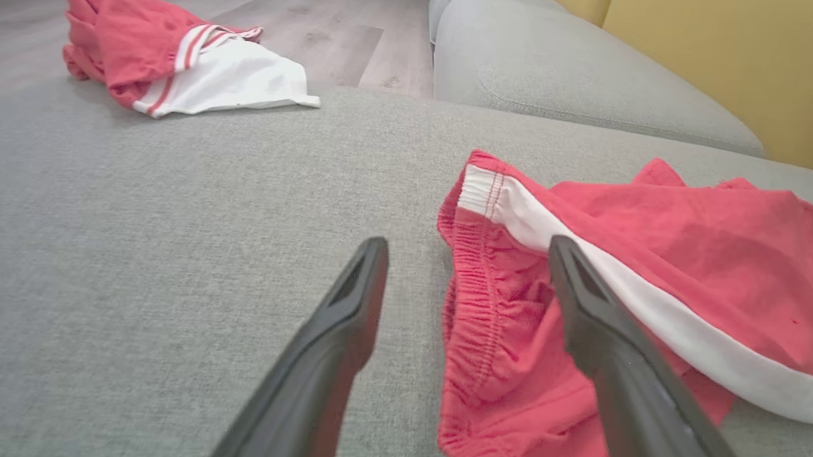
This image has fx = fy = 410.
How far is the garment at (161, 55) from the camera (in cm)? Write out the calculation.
True size ≈ 17.0 cm
Edge pixels: (70, 23), (292, 103)
Size in pixels = √((292 − 70)² + (103 − 23)²) = 236 px
Depth = focal length × true size / size in pixels = 410 × 17.0 / 236 = 29.5 cm
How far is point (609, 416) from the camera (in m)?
0.07
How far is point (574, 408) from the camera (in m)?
0.14
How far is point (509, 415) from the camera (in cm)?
14.8
